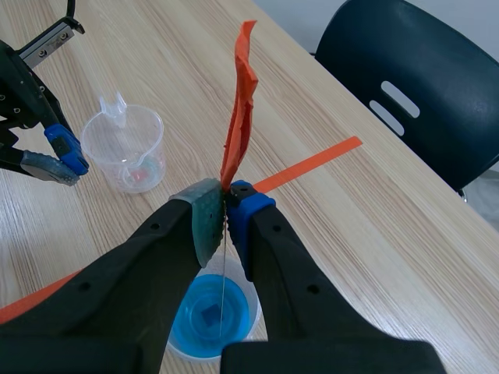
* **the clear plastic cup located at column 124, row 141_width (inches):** 4
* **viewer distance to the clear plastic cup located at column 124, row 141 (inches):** 16
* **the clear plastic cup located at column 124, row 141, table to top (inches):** 3
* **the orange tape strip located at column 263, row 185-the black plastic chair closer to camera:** orange tape strip
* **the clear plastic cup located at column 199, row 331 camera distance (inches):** 12
